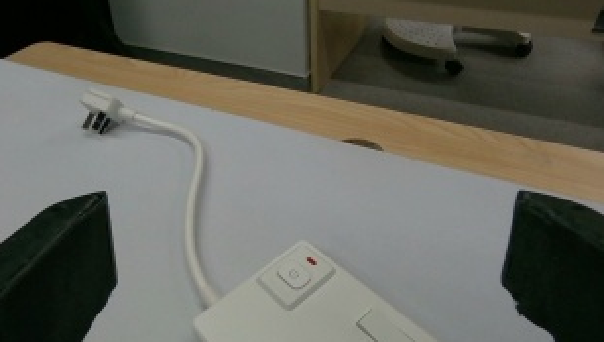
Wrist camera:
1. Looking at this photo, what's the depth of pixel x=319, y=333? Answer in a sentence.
Its depth is about 21.7 cm.
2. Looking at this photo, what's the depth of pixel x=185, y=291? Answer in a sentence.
Its depth is about 26.5 cm.
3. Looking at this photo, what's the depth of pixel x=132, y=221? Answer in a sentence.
Its depth is about 31.2 cm.
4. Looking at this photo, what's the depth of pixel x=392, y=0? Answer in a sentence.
Its depth is about 135.1 cm.
